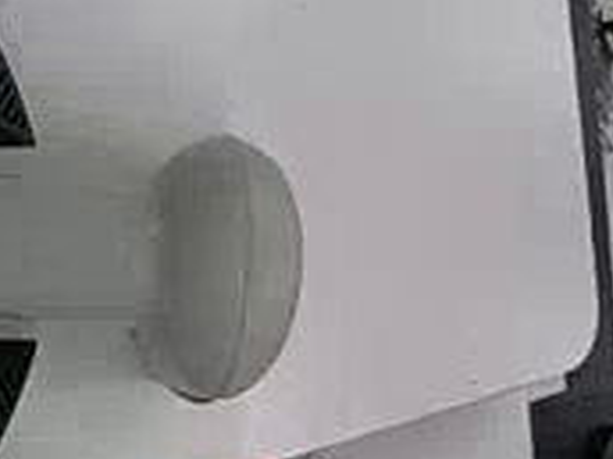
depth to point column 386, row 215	12.9 inches
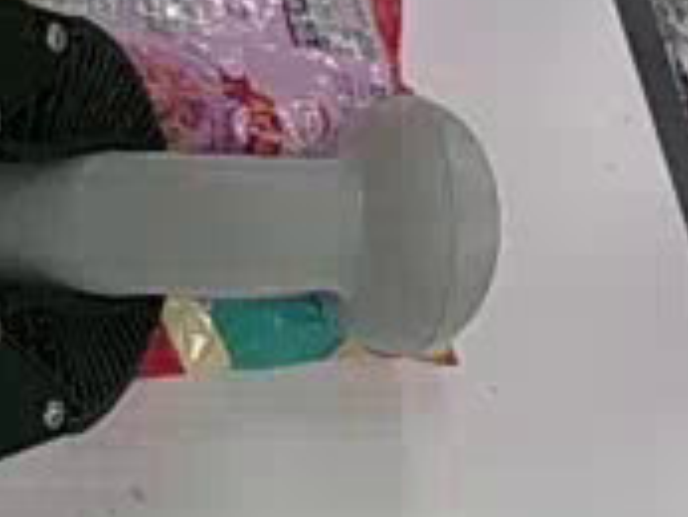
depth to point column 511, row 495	14.1 inches
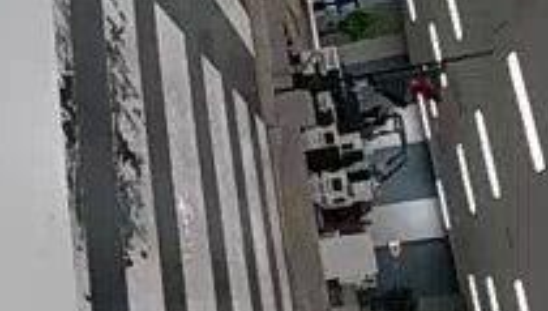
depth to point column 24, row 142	21.3 inches
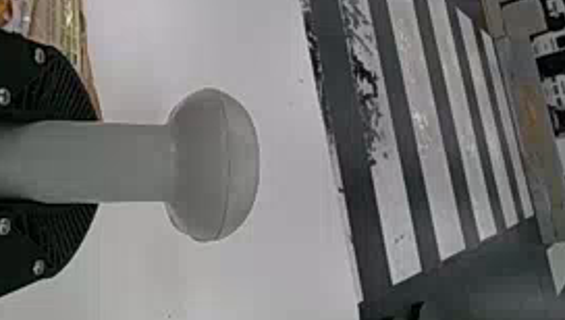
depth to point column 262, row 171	18.3 inches
